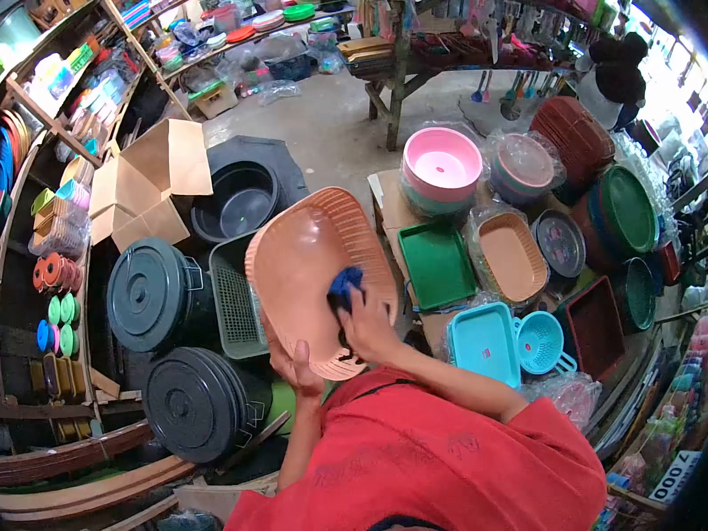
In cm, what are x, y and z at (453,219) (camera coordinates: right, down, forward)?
(40.5, -18.1, 104.4)

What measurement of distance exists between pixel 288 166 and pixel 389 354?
173.9 cm

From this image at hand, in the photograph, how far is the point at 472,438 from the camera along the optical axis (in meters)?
0.248

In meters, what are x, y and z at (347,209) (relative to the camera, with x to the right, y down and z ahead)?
(-0.011, -0.098, 0.476)

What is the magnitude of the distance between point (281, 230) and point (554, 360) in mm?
1010

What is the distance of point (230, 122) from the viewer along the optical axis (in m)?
2.187

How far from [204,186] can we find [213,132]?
128.5 cm

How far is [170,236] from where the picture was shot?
4.069 ft

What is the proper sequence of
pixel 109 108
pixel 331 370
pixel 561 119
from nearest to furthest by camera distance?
pixel 331 370 → pixel 561 119 → pixel 109 108

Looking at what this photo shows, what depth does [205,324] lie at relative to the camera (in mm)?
1141

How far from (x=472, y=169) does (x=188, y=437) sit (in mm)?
1589

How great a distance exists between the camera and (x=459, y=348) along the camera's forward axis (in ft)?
2.706

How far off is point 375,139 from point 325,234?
68.15 inches

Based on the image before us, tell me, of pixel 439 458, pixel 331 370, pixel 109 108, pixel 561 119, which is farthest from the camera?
pixel 109 108

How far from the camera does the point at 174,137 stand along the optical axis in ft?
4.257

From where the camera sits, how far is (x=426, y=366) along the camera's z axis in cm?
43.1

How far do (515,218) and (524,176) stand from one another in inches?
6.88

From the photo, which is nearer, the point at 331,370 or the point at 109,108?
the point at 331,370

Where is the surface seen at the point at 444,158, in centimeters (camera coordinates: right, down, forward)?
(37.6, -43.4, 101.6)

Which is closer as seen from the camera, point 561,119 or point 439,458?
point 439,458

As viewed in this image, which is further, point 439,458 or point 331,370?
point 331,370

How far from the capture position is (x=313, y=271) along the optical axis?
478 millimetres

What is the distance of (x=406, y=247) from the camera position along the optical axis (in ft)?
3.540
